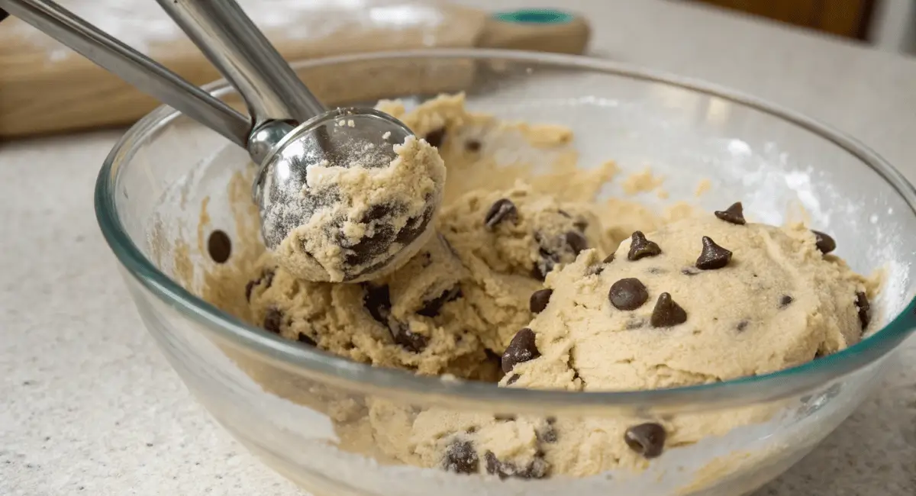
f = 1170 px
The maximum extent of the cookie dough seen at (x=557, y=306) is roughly 18.5 cm.
